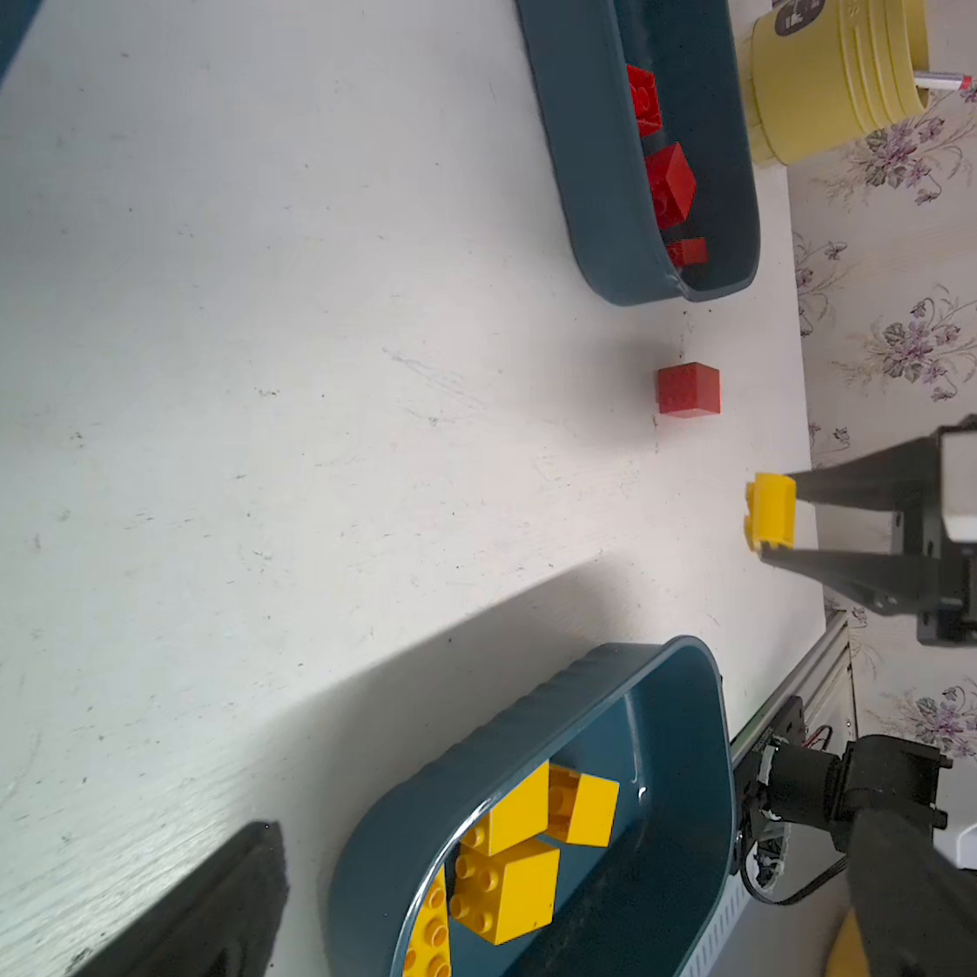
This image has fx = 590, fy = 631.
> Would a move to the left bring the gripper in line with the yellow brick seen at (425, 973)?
yes
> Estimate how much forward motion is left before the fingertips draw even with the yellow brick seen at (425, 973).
8.4 cm
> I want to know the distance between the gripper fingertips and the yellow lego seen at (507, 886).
20.4 cm
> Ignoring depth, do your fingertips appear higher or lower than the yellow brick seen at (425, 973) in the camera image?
higher
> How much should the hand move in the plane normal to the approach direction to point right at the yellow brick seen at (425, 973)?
6.3 cm left and 19.5 cm down
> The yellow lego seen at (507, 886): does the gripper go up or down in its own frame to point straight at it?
down
